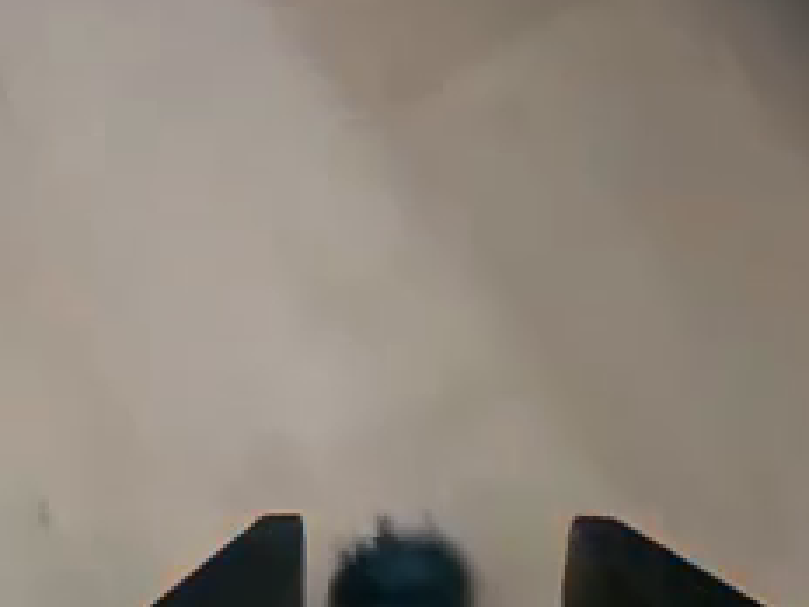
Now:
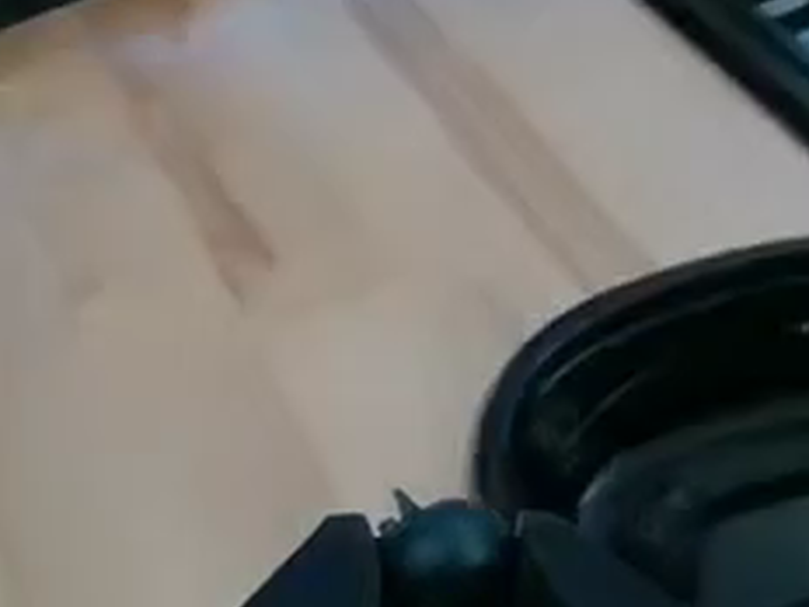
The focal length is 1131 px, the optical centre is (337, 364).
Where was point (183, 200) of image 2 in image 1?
out of view
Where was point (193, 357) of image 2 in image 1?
out of view
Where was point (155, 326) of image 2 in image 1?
out of view
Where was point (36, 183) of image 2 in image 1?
out of view
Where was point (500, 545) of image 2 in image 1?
on the gripper
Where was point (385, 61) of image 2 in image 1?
out of view
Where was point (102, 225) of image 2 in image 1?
out of view
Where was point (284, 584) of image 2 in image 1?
on the gripper
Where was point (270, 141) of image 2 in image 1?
out of view
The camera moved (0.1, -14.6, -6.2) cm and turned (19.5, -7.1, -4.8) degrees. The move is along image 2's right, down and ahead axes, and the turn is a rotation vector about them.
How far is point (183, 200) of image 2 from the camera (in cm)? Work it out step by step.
Same point in image 1: out of view, so can't triangulate
Depth ≈ 38.7 cm
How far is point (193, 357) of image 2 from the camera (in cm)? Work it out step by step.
Same point in image 1: out of view, so can't triangulate
Depth ≈ 34.5 cm
